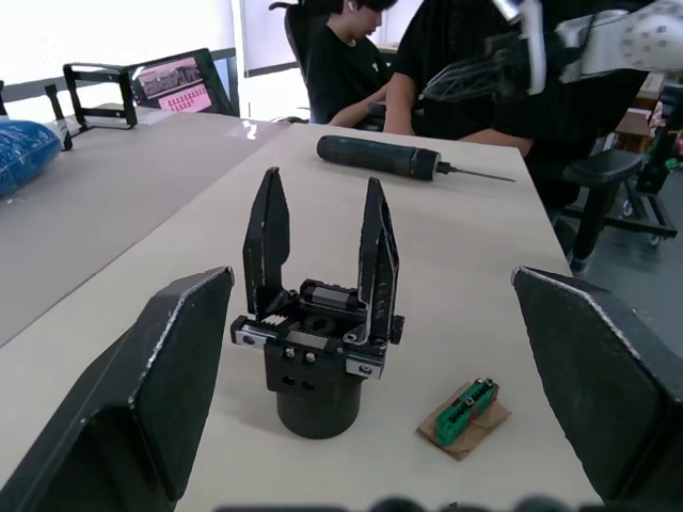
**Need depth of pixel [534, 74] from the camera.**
38.3 centimeters

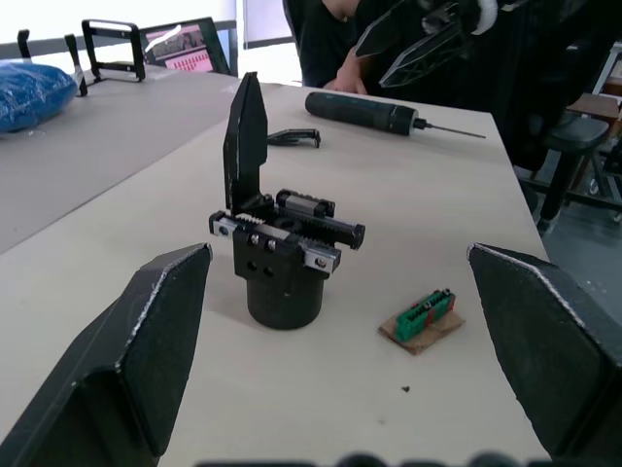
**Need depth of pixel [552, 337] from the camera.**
6.9 centimeters

